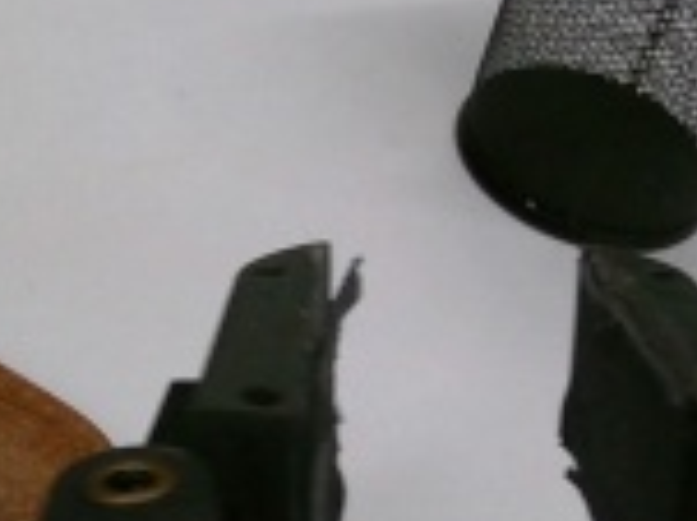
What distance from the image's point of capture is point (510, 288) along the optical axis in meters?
0.271

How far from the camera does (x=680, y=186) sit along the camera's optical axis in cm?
27.8

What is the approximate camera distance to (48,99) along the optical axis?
0.956 feet

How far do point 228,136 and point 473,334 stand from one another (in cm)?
9.5

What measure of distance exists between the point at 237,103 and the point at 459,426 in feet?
0.417

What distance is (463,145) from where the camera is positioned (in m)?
0.307

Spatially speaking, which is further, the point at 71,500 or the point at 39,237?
the point at 39,237

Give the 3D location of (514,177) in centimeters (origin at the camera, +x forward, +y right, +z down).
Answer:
(28.8, 4.8, -2.3)

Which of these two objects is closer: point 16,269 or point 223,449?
point 223,449

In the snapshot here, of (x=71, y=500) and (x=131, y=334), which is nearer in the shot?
(x=71, y=500)

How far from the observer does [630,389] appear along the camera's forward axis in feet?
0.302

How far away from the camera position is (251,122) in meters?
0.302

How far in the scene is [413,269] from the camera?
0.883 feet

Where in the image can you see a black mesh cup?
(666, 16)

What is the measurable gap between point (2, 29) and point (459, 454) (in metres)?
0.191

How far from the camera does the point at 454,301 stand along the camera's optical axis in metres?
0.263

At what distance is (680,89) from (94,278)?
0.153m

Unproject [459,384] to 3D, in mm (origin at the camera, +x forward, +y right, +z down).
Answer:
(244, 27, 31)
